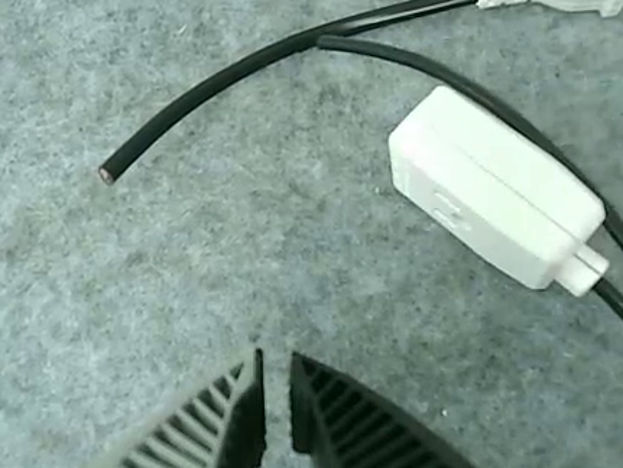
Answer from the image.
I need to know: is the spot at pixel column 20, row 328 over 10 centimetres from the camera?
Yes.
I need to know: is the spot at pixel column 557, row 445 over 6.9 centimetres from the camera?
Yes.
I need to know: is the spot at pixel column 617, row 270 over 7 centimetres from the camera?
Yes.
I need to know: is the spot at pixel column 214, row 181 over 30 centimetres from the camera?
No.
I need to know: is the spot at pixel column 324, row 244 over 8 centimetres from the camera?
Yes.
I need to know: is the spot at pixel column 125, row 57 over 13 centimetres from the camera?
Yes.
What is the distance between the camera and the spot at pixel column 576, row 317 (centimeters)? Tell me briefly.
Around 16.1 centimetres.
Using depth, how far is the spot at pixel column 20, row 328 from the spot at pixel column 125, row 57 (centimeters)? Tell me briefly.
Just about 8.9 centimetres.
